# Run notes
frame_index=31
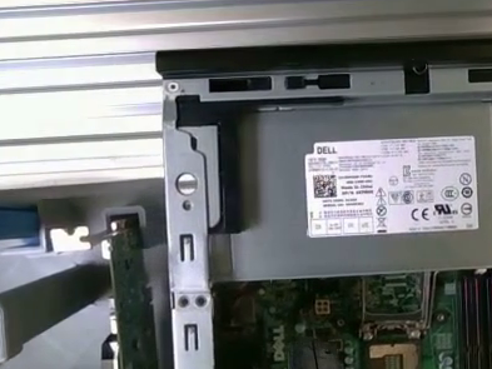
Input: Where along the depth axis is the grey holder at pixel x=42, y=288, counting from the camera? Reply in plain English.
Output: Estimated at 12 inches.
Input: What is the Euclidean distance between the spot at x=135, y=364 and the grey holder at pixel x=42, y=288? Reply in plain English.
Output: Estimated: 3 inches.
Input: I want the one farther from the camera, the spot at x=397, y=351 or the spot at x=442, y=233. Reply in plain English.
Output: The spot at x=397, y=351 is the more distant one.
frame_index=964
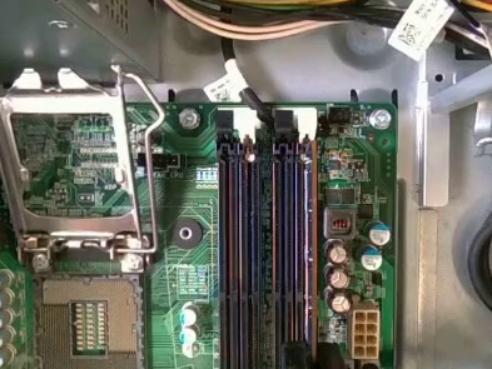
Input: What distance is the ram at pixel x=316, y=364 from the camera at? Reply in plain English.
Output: Around 6 inches.
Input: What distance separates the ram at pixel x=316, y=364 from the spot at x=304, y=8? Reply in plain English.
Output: About 5 inches.
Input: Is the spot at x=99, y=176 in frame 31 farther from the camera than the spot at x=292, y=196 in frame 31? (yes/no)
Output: yes
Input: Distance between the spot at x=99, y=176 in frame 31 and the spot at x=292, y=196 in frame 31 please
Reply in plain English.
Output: Somewhere around 8 inches.
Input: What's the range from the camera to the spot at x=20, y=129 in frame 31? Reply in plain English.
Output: I'd estimate 15 inches.
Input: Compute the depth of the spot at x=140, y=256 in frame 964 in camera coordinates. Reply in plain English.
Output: Estimated at 8 inches.
